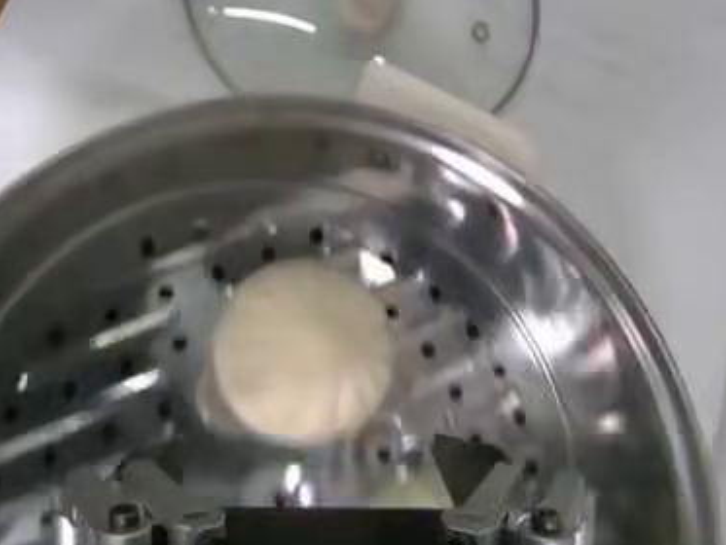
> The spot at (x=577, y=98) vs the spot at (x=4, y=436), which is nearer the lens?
spot at (x=4, y=436)
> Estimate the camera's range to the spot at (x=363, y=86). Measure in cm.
28
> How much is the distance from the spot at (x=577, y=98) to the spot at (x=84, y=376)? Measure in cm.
45
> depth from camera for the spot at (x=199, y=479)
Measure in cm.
26
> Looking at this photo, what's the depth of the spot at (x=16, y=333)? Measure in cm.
25
